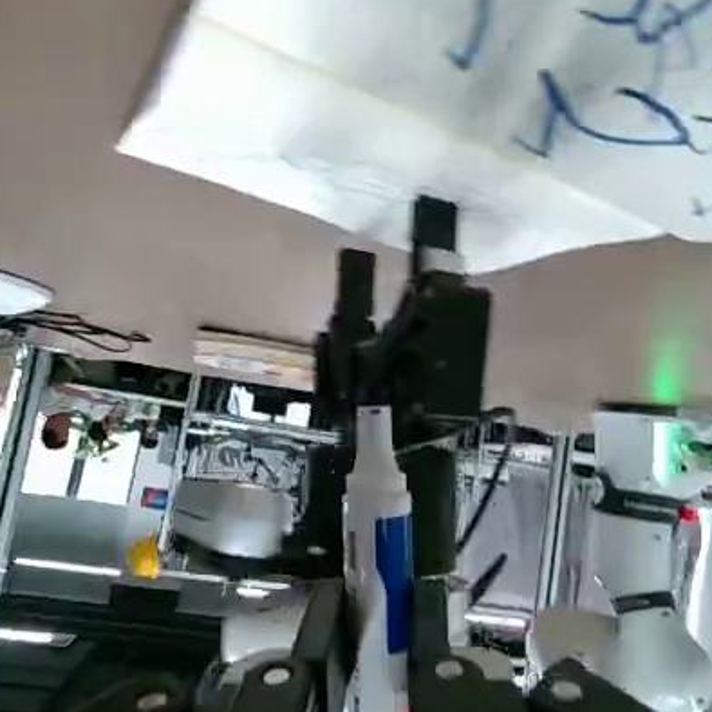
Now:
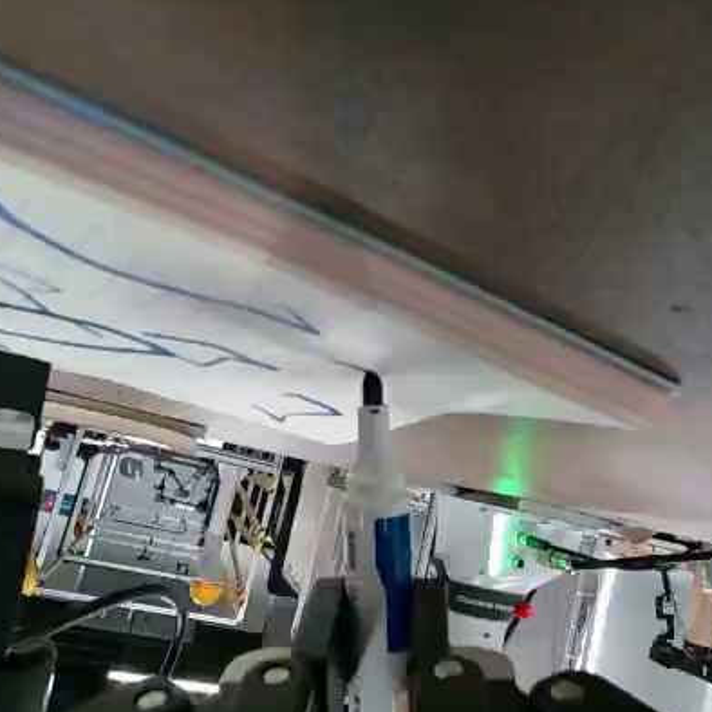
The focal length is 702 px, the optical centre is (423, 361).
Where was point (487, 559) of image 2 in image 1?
[651, 465]
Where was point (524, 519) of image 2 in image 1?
[682, 425]
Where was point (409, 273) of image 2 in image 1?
out of view
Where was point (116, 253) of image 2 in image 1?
out of view
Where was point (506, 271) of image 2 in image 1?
out of view
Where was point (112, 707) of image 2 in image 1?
on the gripper
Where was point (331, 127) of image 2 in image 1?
out of view
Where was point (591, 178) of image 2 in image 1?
out of view
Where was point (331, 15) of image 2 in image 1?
out of view
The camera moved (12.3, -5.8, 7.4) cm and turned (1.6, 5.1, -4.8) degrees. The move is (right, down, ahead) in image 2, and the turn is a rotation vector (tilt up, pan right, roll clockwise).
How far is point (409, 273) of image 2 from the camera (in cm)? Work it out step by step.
In image 1: out of view, so can't triangulate
Depth ~ 9.3 cm
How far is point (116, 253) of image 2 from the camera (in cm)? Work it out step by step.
In image 1: out of view, so can't triangulate
Depth ~ 9.4 cm
